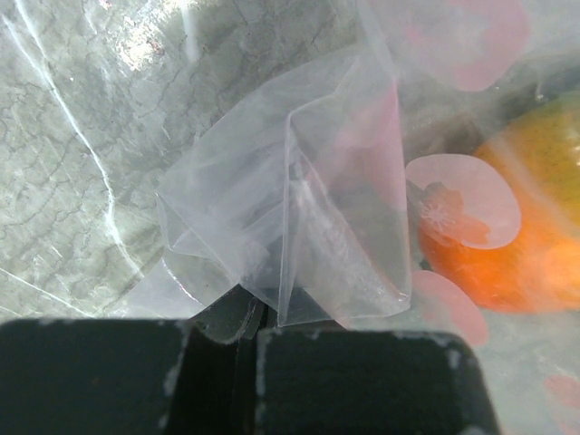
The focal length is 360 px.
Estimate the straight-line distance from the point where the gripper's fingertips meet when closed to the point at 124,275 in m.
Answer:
0.07

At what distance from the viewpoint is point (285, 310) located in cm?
8.7

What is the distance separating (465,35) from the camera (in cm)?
10.7

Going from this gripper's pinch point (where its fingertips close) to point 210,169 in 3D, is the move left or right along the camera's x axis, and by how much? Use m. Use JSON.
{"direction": "left", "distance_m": 0.022}

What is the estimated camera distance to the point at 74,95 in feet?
0.36

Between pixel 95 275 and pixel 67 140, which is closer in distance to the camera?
pixel 67 140

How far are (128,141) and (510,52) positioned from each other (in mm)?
127

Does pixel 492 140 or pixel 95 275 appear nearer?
pixel 492 140

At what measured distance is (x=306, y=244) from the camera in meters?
0.14

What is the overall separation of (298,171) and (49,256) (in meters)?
0.11

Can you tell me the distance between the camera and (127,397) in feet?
0.10

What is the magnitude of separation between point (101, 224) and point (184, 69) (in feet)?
0.23

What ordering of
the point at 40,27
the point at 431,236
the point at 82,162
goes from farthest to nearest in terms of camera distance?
the point at 431,236 → the point at 82,162 → the point at 40,27

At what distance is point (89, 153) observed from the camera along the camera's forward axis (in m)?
0.12

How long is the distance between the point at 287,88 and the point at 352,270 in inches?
2.85

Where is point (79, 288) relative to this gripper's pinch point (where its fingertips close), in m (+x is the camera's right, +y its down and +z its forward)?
(-0.087, 0.013, 0.006)

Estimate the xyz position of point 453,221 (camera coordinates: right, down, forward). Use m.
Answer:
(0.064, 0.001, 0.136)

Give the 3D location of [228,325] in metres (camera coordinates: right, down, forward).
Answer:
(-0.013, 0.023, 0.076)

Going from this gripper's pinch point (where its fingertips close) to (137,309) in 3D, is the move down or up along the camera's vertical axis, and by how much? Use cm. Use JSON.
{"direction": "down", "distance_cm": 2.4}

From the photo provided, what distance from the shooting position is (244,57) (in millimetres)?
105

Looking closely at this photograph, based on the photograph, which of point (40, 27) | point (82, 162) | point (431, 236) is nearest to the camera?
point (40, 27)

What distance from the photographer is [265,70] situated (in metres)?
0.11

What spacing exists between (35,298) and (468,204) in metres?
0.19

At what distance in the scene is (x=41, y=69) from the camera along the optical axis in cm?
10.4

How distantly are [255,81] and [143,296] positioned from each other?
0.11m

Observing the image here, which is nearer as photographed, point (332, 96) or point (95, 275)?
point (332, 96)

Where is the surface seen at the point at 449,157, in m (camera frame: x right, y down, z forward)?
(0.057, -0.022, 0.126)
